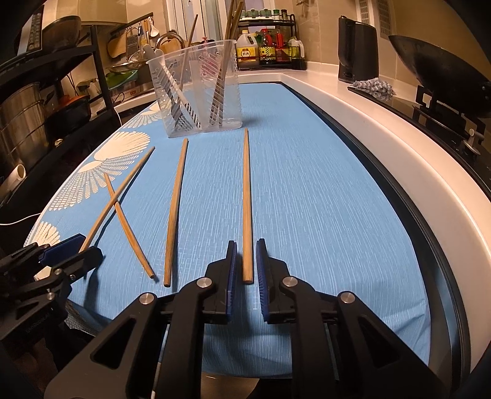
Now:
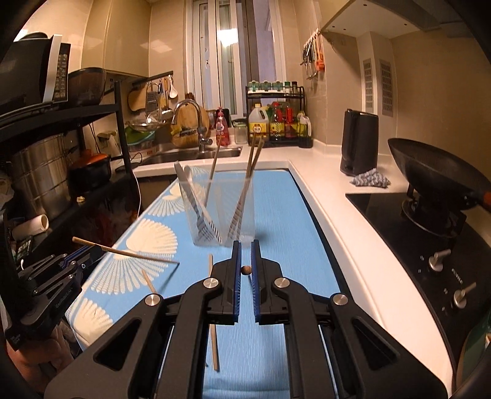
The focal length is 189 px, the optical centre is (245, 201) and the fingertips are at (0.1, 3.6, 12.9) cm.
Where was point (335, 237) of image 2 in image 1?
[347, 107]
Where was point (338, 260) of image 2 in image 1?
[350, 130]
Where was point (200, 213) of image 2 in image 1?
[176, 99]
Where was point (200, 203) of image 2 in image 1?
[175, 87]
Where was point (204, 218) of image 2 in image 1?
[180, 103]
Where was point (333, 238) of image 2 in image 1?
[344, 110]
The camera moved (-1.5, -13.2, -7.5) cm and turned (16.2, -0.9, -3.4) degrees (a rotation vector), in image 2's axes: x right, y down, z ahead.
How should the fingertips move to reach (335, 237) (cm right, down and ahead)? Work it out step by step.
In image 1: (347, 107)
Lens distortion: too large to triangulate
Estimated depth: about 32.3 cm
Right of the camera: about 17.1 cm
Down from the camera: about 6.8 cm
Offset = (right, down, depth) - fingertips = (17.1, 6.8, 32.3) - (0.1, 3.6, 12.9) = (17.0, 3.2, 19.4) cm
Between the fingers? no
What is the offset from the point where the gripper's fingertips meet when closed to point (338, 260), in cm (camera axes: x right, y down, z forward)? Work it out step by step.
In image 1: (350, 130)
Lens distortion: too large to triangulate
Estimated depth: about 30.5 cm
Right of the camera: about 17.1 cm
Down from the camera: about 11.0 cm
Offset = (right, down, depth) - fingertips = (17.1, 11.0, 30.5) - (0.1, 3.6, 12.9) = (17.0, 7.4, 17.6) cm
Between the fingers? no
